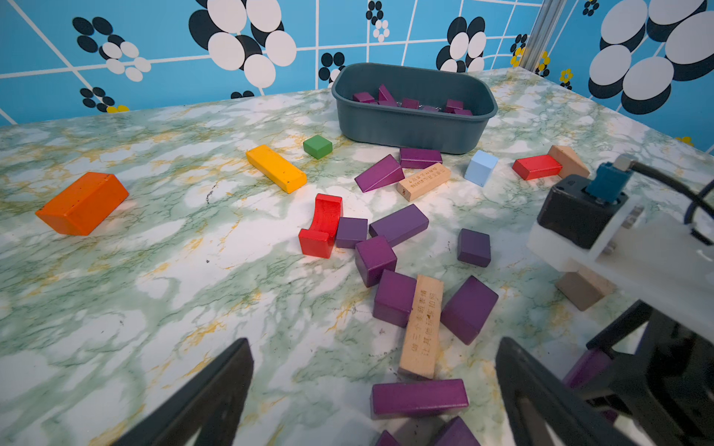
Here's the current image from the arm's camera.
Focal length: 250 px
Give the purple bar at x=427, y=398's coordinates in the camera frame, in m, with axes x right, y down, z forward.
[0.037, 0.112, 0.157]
